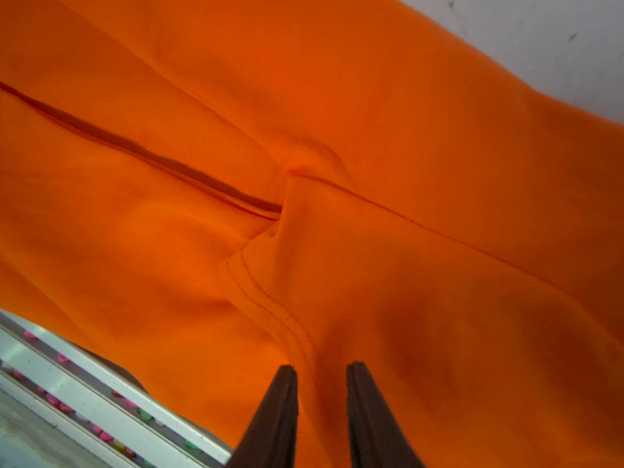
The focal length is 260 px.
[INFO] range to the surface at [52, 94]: 13.1 cm
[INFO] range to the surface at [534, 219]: 11.8 cm
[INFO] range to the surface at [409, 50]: 11.1 cm
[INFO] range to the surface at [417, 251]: 12.8 cm
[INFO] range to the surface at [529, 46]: 10.7 cm
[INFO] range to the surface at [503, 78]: 10.9 cm
